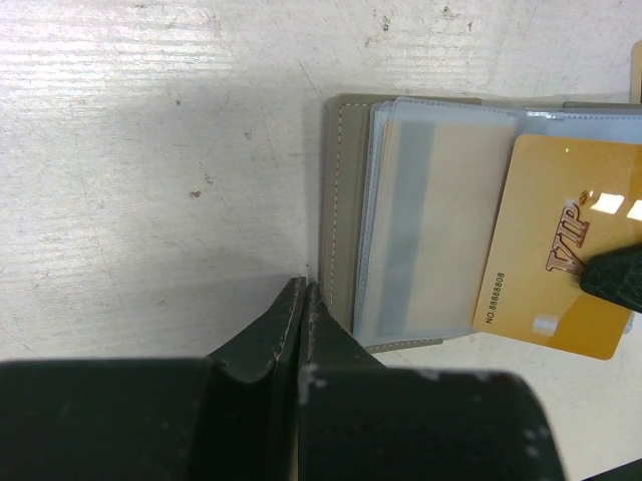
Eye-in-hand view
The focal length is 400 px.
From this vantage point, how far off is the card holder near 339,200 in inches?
5.6

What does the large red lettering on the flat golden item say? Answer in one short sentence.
The large lettering says "VIP".

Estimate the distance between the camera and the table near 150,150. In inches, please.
4.8

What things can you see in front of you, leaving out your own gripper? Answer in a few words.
Card holder, gold card, dark green object, pale scuffed surface

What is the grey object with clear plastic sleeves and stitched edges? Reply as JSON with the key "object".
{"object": "card holder"}

